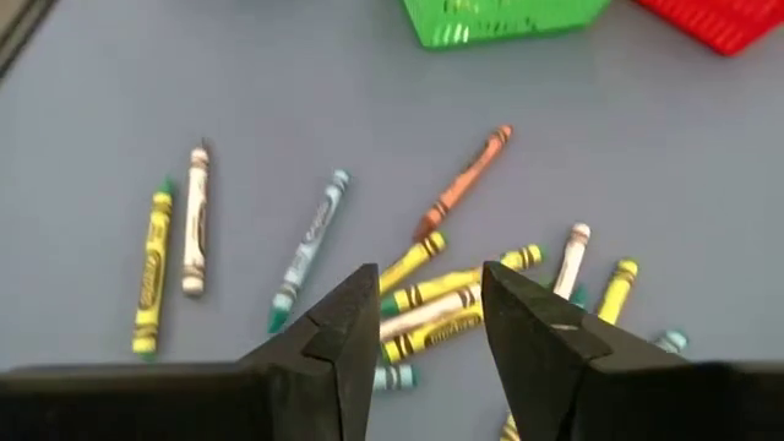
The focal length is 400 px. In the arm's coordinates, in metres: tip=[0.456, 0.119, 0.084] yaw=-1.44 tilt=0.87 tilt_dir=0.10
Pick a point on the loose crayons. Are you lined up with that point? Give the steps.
Loose crayons: pixel (456, 298)
Spot straight below the gripper: (409, 344)
Gap right in the image: about 0.022 m
Gap up in the image: about 0.021 m
Image right, in the arm's axes = (cos(yaw), sin(yaw)) = (cos(-1.44), sin(-1.44)) = (0.130, -0.991)
Image up, in the arm's axes = (-sin(yaw), cos(yaw)) = (0.991, 0.130)
Move = gap right * image right + gap up * image up = 0.022 * (0.130, -0.991) + 0.021 * (0.991, 0.130) = (0.024, -0.019) m
Goal = tip + move = (0.456, 0.119) + (0.024, -0.019) = (0.480, 0.100) m
Distance to move = sqrt(0.024^2 + (-0.019)^2) = 0.031 m
Lined up (within 0.02 m)? 0.031 >= 0.02, so no
